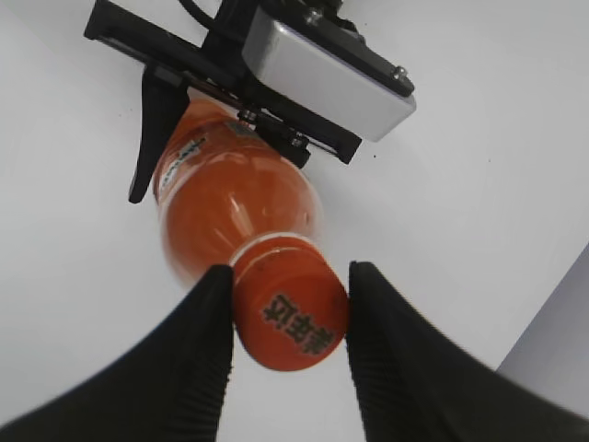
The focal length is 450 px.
Input: Distance, please: fingertips to the cap at (293, 312).
Output: Around 11 mm.
